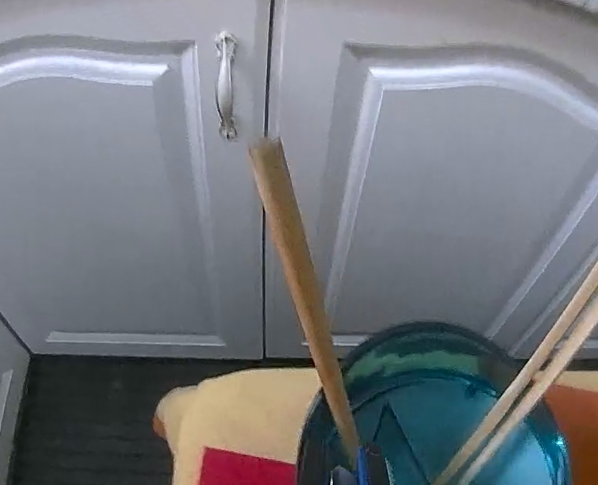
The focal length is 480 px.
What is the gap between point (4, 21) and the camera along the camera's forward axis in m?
0.33

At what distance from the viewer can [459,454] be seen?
0.629ft

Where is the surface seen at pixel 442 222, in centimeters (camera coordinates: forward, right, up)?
(54.7, 16.7, 2.7)

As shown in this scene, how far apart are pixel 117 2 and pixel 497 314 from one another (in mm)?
668

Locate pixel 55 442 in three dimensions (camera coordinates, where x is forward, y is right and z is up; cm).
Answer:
(72.6, -45.1, -33.5)

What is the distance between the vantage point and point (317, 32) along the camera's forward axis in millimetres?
371

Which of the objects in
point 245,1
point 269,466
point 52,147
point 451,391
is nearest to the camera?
point 451,391

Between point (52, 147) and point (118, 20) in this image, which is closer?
point (118, 20)

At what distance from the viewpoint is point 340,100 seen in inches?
16.66

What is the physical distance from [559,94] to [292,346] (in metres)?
0.56

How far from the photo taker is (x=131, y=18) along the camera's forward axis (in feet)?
1.15

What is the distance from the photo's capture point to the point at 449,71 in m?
0.40

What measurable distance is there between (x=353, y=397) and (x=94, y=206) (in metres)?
0.43

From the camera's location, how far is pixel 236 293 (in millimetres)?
658

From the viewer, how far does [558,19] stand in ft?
1.10

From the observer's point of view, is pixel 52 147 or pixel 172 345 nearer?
pixel 52 147

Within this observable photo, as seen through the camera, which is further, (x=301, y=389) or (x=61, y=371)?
(x=61, y=371)

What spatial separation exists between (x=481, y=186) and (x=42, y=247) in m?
0.54

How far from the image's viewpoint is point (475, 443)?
0.617 ft

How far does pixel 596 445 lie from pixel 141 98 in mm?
482

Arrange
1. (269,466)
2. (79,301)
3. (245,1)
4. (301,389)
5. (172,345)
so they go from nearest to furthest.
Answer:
(269,466) < (301,389) < (245,1) < (79,301) < (172,345)

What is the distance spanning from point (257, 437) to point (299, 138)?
0.28 m

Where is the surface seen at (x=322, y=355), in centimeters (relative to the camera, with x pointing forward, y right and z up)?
(14.7, 0.7, -3.6)
